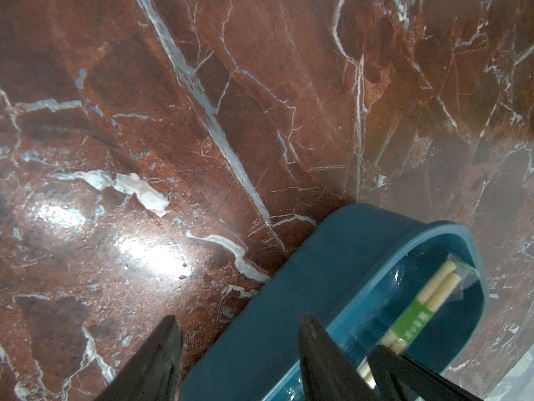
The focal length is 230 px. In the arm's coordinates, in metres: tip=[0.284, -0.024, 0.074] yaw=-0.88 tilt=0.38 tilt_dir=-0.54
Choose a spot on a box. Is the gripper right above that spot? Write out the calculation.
Box: at (317, 277)
Spot straight below the gripper: (205, 248)
Gap right in the image ~ 0.062 m
Gap up in the image ~ -0.013 m
Image right, in the arm's axes = (cos(yaw), sin(yaw)) = (cos(-0.88), sin(-0.88)) = (0.637, -0.771)
Image up, in the arm's axes = (-sin(yaw), cos(yaw)) = (0.771, 0.637)
Move = gap right * image right + gap up * image up = 0.062 * (0.637, -0.771) + (-0.013) * (0.771, 0.637) = (0.029, -0.056) m
New position = tip + move = (0.284, -0.024) + (0.029, -0.056) = (0.313, -0.080) m
Distance to move = sqrt(0.029**2 + (-0.056)**2) = 0.063 m
Lined up (within 0.02 m)? 0.063 >= 0.02, so no
